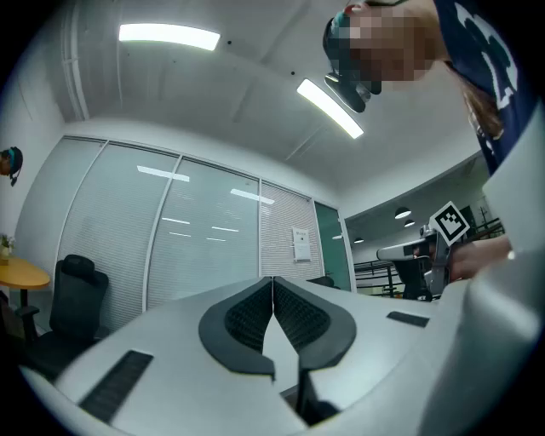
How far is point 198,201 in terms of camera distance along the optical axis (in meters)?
1.244

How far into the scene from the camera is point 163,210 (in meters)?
1.010

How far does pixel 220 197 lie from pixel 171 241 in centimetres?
69.6

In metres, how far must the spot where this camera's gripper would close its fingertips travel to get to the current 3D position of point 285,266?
1.554

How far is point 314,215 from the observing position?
7.142 ft

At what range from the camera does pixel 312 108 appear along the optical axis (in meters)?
1.878

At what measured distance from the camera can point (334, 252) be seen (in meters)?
2.232

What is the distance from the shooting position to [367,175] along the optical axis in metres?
2.443

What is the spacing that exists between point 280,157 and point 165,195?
6.375ft

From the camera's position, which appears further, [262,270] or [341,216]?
[341,216]

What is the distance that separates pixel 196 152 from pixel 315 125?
2.222 m

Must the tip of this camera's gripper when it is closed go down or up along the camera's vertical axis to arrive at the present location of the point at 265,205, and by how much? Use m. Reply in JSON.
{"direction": "up", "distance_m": 0.200}

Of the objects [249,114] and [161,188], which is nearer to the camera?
[161,188]

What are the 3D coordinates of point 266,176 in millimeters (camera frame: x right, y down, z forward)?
(-95, -609, 1907)

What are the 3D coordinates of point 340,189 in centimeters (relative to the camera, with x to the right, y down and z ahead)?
(171.5, -68.8, 300.2)

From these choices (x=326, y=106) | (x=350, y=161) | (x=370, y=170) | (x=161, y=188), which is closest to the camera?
(x=161, y=188)

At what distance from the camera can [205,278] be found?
3.404ft

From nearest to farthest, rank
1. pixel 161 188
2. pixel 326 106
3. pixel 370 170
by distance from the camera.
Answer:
1. pixel 161 188
2. pixel 326 106
3. pixel 370 170

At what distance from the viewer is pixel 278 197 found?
74.59 inches

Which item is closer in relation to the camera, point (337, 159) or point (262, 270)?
point (262, 270)

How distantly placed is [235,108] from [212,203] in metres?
1.803

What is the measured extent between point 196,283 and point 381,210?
583.5 cm

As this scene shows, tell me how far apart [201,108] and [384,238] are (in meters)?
7.775

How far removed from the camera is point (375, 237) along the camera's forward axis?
194.46 inches

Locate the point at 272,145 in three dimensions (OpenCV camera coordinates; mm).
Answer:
(-6, -1377, 2289)

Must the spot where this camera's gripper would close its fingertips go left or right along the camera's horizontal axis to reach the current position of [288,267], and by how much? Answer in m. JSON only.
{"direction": "right", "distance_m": 0.193}

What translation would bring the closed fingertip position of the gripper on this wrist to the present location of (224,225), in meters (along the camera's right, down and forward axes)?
(-0.518, 0.039, 1.209)
